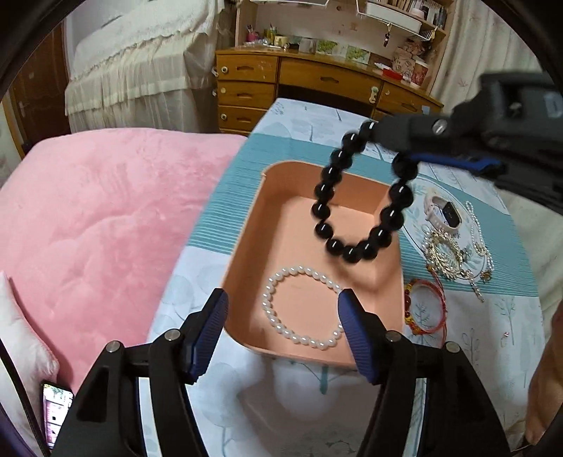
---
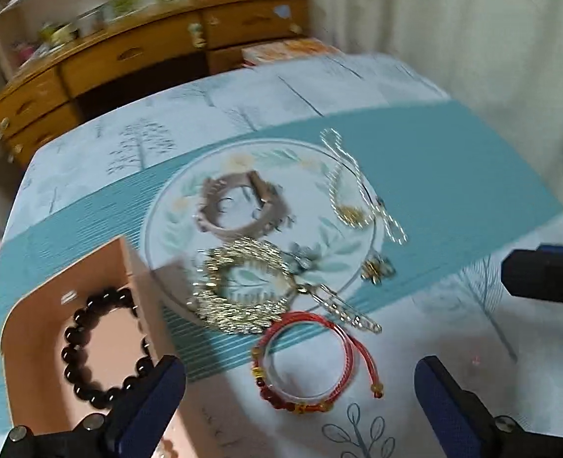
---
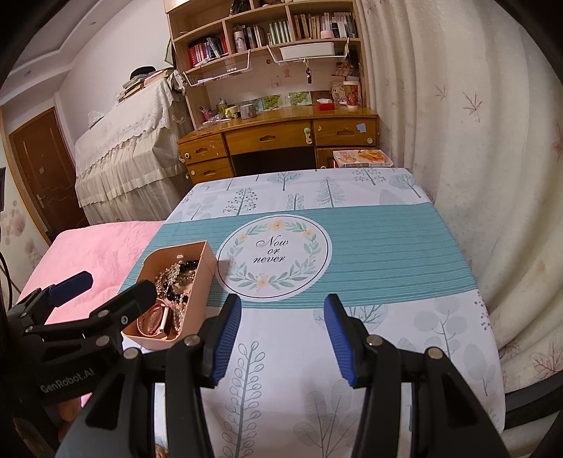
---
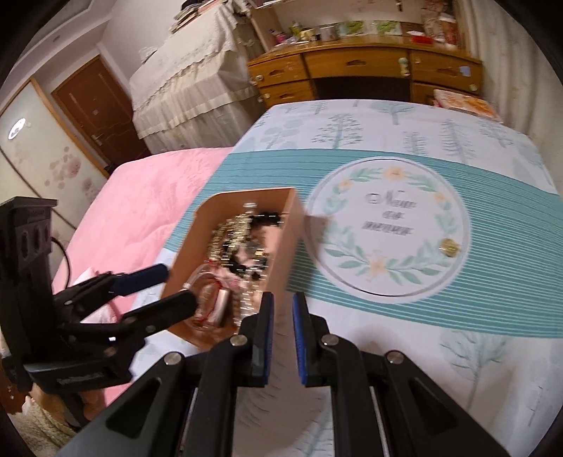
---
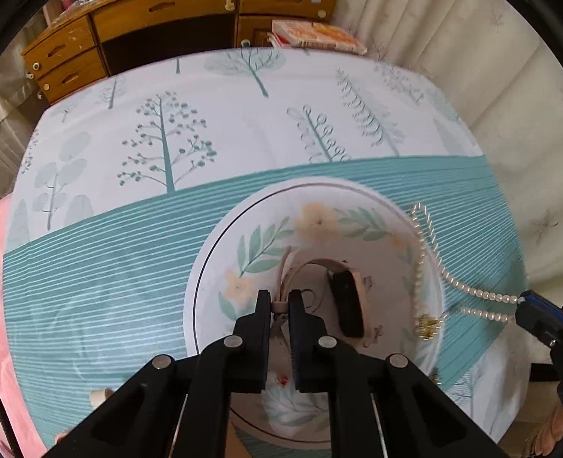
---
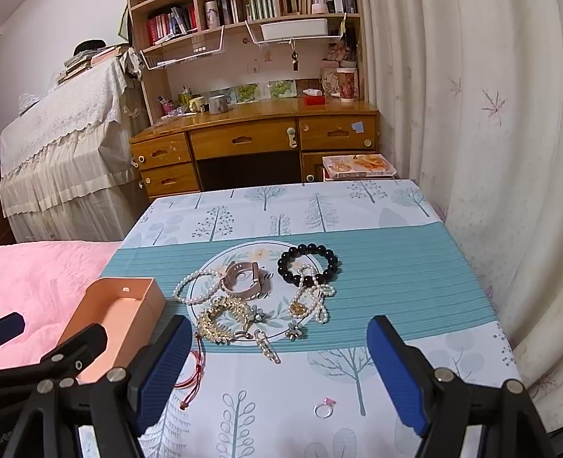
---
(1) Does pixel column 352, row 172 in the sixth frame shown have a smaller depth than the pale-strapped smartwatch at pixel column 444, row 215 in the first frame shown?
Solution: nope
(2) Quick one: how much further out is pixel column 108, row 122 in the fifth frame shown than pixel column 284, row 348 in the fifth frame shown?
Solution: 3.6 centimetres
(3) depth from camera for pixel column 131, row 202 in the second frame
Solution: 27.3 centimetres
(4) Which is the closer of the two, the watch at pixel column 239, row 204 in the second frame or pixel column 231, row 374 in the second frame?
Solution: pixel column 231, row 374 in the second frame
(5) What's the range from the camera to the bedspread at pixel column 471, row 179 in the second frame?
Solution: 27.1 centimetres
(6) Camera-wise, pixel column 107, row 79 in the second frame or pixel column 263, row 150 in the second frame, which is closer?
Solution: pixel column 263, row 150 in the second frame
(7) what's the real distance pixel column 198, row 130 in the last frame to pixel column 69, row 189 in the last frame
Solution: 88.5 centimetres
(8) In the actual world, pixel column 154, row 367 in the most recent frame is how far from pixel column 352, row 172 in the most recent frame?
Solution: 90.9 centimetres
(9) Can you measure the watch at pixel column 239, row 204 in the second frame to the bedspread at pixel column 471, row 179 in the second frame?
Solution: 23.5 centimetres
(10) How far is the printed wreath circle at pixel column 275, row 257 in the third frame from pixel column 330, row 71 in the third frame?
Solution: 147.2 centimetres
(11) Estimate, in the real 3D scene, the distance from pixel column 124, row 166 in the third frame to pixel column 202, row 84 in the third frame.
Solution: 81.3 centimetres
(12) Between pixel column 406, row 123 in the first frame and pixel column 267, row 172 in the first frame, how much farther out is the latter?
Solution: 12.1 centimetres
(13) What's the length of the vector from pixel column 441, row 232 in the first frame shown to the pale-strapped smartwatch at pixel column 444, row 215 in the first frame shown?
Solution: 6.0 centimetres
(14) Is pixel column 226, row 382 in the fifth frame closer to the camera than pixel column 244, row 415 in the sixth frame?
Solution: yep
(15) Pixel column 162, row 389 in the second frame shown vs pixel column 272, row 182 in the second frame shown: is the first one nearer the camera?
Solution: yep
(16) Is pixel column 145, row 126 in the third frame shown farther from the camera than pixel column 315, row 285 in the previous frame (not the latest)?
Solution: yep
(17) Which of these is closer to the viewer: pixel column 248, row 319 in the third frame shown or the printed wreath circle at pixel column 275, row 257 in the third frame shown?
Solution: pixel column 248, row 319 in the third frame shown
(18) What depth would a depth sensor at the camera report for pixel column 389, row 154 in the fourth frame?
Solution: 26.7 centimetres
